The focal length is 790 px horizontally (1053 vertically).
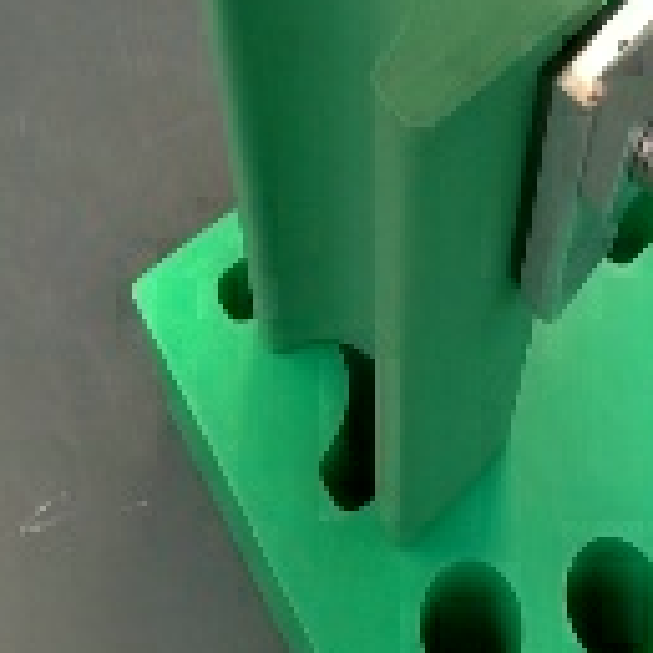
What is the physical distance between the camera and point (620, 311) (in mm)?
198

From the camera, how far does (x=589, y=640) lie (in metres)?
0.20

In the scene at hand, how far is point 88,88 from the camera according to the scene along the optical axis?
0.31m

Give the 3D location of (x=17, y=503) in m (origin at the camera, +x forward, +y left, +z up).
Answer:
(0.242, 0.091, -0.039)

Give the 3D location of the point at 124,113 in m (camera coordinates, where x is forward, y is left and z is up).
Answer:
(0.306, 0.077, 0.061)

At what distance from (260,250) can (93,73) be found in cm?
16.6

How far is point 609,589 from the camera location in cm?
18.4

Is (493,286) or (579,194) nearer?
(579,194)

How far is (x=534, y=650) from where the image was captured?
0.541 ft

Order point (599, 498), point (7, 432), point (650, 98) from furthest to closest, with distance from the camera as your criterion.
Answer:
point (7, 432)
point (599, 498)
point (650, 98)

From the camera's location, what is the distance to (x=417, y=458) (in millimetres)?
157

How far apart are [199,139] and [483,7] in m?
0.20

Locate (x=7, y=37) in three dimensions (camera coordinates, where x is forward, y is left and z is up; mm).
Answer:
(327, 130, 89)

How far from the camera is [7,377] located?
0.26m

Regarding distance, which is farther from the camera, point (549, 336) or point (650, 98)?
point (549, 336)

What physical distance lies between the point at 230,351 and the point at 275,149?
5.0cm

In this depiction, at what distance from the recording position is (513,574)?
0.17 m

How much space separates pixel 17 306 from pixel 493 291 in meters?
0.19

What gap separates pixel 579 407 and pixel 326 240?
68 mm

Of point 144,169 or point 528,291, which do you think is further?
point 144,169

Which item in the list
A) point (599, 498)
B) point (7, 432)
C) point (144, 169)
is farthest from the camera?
point (144, 169)

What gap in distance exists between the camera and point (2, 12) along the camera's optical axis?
1.096 feet
